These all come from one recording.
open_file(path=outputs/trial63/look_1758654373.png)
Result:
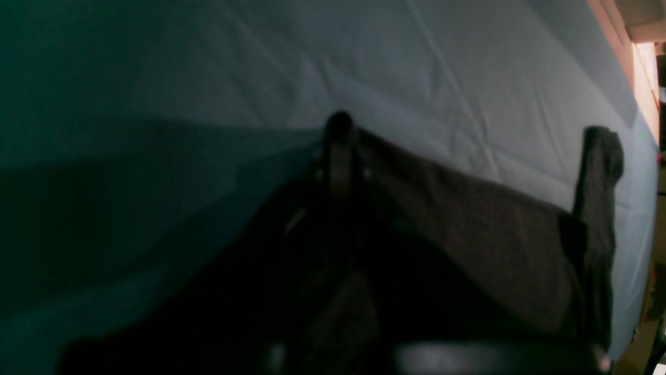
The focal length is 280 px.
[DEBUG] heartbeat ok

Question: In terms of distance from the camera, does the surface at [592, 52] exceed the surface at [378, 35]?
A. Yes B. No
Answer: A

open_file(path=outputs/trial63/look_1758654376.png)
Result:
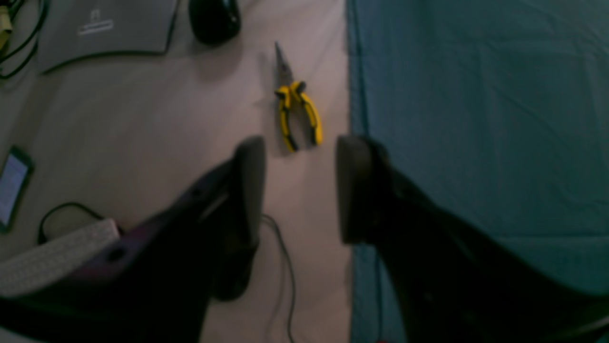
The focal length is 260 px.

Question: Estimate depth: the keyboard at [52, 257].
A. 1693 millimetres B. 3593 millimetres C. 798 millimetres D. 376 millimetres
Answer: D

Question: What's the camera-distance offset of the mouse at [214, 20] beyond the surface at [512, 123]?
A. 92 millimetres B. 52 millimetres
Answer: B

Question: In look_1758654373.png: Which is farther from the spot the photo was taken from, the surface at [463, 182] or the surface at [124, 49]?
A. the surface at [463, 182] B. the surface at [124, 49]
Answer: A

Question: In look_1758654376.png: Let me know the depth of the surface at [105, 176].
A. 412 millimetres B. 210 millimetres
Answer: A

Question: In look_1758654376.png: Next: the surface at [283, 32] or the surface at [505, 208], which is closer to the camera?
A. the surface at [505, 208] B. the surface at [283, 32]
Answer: A

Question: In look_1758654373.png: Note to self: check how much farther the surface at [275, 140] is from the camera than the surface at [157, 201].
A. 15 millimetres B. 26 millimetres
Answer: B

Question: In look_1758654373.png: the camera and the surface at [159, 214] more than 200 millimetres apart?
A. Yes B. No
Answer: B

